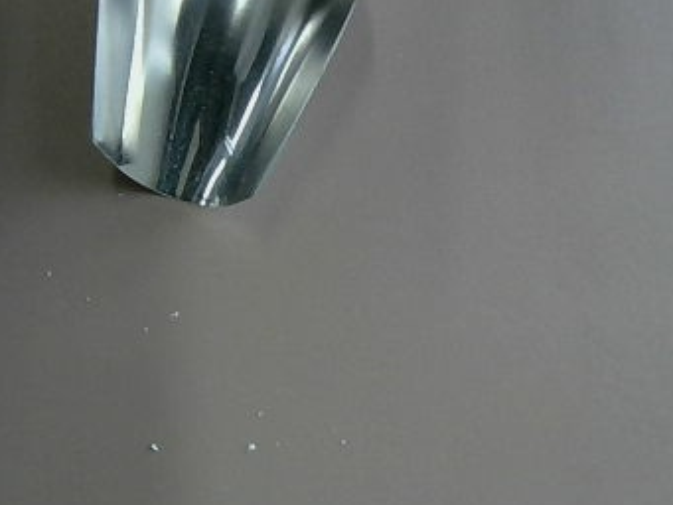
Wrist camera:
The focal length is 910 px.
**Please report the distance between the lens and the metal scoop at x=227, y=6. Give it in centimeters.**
Roughly 35.8 cm.

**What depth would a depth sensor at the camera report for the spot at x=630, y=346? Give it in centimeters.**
Roughly 38.3 cm.

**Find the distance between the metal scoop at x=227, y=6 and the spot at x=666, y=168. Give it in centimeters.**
Roughly 19.4 cm.

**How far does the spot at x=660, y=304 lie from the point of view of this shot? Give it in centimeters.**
Roughly 38.2 cm.

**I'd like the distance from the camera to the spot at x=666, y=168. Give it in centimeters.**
Roughly 38.1 cm.

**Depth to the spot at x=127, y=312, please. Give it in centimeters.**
Roughly 38.6 cm.

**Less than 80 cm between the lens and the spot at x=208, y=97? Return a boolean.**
True

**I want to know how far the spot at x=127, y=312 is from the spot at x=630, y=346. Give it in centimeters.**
Roughly 21.2 cm.

